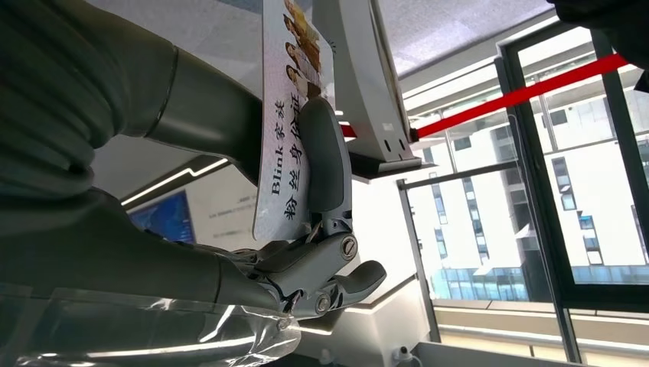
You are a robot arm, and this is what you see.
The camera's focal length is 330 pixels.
Would you say the point at x=475, y=37 or the point at x=425, y=300 is farther from the camera? Answer in a sentence.
Answer:
My answer is the point at x=425, y=300.
In this photo, does the point at x=571, y=306 lie less than 1 meter from the point the shot was taken from? Answer yes or no.
Answer:
no
What's the camera's distance to the point at x=382, y=328? Tell me briefly.
Answer:
Maybe 3.35 meters.
What's the distance to the point at x=410, y=40 from the camera position? Tell me briefly.
Answer:
Roughly 2.69 meters from the viewpoint.
